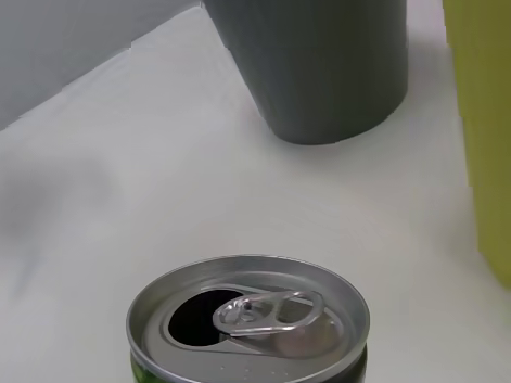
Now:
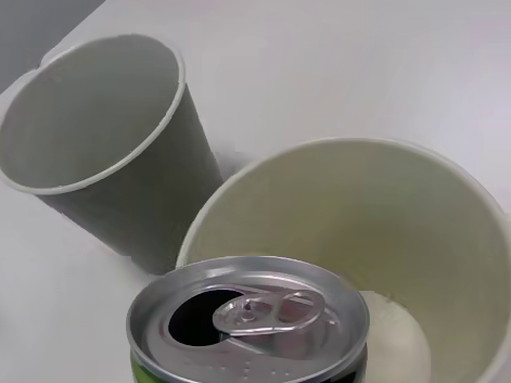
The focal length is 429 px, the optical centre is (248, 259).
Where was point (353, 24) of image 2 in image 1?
out of view
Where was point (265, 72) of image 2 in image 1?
out of view
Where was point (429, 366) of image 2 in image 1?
out of view
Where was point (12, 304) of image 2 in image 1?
[124, 175]
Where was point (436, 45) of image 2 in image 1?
out of view
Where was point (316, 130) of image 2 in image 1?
out of view
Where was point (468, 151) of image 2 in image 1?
out of view
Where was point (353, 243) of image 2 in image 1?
out of view
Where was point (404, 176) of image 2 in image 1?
out of view
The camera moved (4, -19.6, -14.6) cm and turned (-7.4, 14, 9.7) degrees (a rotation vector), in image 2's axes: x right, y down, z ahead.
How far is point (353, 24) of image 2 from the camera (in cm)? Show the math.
In image 1: out of view, so can't triangulate
Depth ~ 68.6 cm
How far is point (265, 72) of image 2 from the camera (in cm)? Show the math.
In image 1: out of view, so can't triangulate
Depth ~ 69.1 cm
